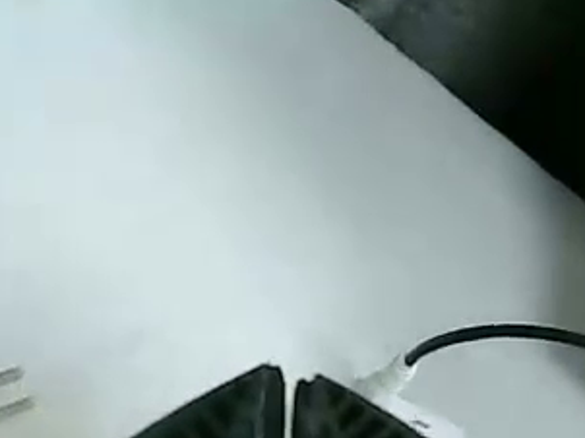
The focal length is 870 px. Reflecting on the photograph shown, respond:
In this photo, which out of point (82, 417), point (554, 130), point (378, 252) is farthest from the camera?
point (554, 130)

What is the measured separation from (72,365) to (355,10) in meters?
0.309

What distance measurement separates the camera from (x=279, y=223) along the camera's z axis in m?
0.372

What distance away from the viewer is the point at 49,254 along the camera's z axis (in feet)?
1.092

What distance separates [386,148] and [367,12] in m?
0.140

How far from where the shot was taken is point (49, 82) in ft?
1.294

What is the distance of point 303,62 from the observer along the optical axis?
0.451m

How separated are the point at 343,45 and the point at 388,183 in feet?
0.327

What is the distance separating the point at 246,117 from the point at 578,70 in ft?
0.597

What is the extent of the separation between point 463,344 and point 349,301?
5.0 cm

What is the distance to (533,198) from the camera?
0.425m

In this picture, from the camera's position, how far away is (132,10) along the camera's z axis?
1.453 ft

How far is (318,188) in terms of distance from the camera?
392mm

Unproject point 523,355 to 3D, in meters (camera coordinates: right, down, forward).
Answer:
(0.096, 0.057, 0.357)

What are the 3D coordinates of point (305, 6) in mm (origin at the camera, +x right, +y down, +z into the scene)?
(7, -115, 484)

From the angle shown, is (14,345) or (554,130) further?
(554,130)

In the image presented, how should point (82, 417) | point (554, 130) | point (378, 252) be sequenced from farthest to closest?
1. point (554, 130)
2. point (378, 252)
3. point (82, 417)

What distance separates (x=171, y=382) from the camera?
30.9 centimetres

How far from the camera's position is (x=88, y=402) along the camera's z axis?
0.296 m

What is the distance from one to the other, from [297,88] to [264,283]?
0.415 feet

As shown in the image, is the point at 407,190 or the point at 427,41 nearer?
the point at 407,190

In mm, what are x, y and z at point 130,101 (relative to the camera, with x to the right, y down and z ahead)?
(-72, -52, 399)
